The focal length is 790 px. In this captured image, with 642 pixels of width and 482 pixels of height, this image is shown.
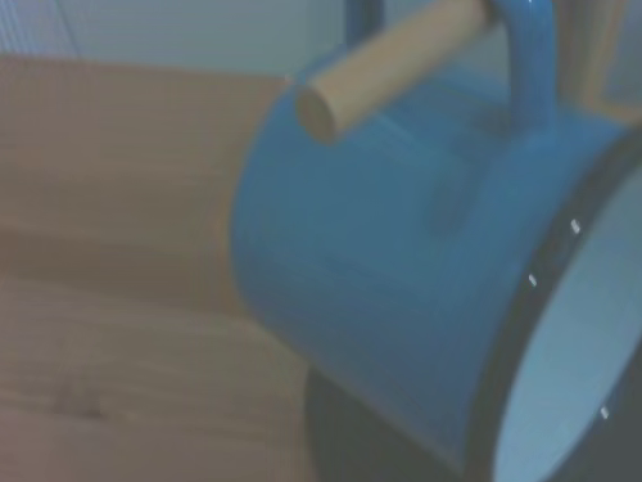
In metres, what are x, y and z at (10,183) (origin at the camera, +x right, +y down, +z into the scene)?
(-0.174, -0.033, 0.454)

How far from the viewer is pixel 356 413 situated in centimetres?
33.6

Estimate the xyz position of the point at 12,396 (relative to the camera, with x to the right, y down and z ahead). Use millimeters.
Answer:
(-141, 71, 371)

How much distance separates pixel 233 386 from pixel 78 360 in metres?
0.076

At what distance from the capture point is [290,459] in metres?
0.339

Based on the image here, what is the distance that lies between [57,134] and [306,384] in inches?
9.14

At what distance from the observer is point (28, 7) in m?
0.727

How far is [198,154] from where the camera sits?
1.501 ft

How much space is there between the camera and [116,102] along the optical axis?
489mm

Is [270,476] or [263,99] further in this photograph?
[263,99]

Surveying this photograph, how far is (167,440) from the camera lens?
0.350 metres

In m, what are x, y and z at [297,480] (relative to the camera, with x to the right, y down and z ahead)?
(-0.010, 0.100, 0.333)

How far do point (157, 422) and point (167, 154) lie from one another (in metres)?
0.167

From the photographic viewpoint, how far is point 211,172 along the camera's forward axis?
44.9 centimetres

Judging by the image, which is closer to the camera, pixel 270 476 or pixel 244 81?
pixel 270 476

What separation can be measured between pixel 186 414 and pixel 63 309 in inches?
3.59

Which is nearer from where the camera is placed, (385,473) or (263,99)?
(385,473)

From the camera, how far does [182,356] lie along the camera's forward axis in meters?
0.377

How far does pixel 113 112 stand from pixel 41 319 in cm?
14.6

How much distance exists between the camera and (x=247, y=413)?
0.355 metres

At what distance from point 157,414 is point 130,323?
0.177 ft
